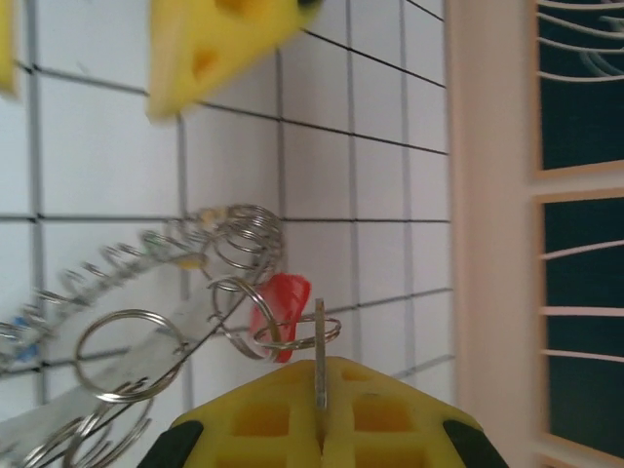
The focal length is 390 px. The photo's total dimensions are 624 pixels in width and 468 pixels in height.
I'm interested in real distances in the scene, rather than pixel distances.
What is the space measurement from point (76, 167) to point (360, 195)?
0.941 feet

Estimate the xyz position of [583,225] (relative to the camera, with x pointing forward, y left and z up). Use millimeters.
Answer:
(477, -340, 15)

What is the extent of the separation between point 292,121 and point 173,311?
216 mm

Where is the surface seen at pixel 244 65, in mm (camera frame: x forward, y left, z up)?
(78, 14, 35)

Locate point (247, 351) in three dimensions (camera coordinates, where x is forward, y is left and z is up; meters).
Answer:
(0.347, 0.058, -0.102)

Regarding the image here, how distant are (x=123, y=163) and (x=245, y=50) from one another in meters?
0.25

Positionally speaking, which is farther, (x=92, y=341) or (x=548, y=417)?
(x=548, y=417)

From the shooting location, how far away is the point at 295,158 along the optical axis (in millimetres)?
392

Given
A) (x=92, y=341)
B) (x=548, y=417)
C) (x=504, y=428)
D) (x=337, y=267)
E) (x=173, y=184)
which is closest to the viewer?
(x=92, y=341)

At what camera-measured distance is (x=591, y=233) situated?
0.47m

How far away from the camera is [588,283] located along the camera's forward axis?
473 millimetres

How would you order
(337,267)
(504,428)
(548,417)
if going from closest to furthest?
(337,267) → (548,417) → (504,428)

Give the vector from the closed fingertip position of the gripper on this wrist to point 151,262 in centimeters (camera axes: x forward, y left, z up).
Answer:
(20.9, 12.8, 1.5)

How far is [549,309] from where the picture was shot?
50.6 centimetres

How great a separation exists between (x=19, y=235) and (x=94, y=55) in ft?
0.46

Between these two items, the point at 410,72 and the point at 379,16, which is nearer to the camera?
the point at 379,16

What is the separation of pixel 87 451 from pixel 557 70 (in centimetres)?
64.4

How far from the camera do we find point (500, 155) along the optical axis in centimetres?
55.3

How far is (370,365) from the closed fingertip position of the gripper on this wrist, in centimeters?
39.0

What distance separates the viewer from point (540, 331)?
1.690 feet

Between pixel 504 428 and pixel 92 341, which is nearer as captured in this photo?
pixel 92 341

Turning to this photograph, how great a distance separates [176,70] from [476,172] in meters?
0.58

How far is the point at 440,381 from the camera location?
21.60 inches

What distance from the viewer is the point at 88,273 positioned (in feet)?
0.90

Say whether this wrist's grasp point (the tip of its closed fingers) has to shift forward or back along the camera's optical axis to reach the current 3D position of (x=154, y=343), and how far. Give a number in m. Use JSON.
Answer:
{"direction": "forward", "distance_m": 0.206}

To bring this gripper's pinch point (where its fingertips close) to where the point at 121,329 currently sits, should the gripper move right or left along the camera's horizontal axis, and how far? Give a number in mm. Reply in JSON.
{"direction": "left", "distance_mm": 145}

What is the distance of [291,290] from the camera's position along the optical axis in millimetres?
368
